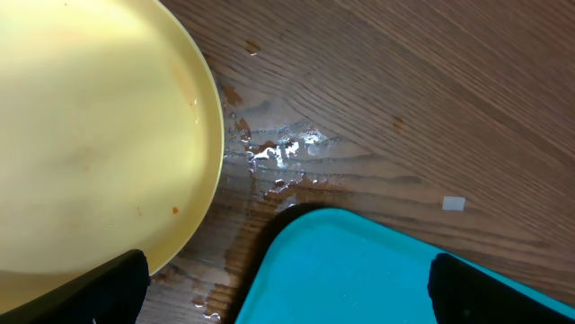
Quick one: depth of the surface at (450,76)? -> 25.4 cm
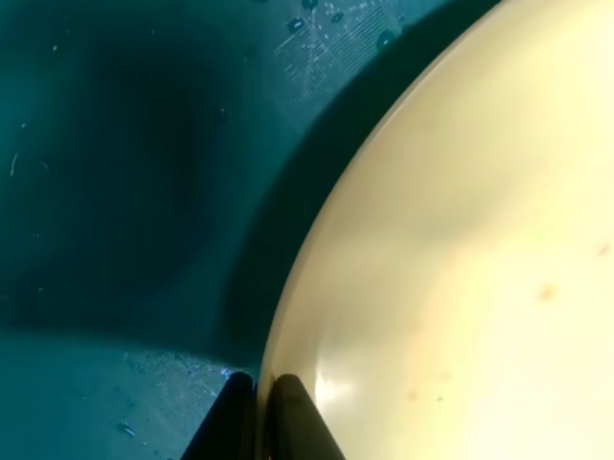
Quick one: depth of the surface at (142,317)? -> 9.6 cm
